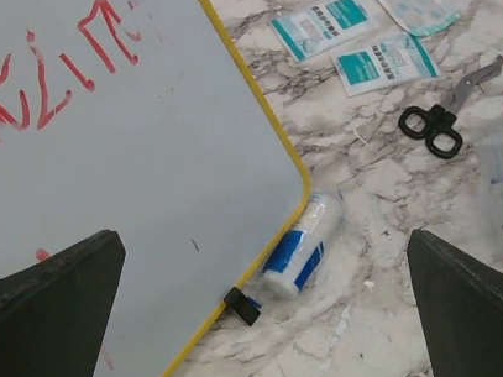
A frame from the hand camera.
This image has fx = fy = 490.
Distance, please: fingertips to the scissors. 34.2 centimeters
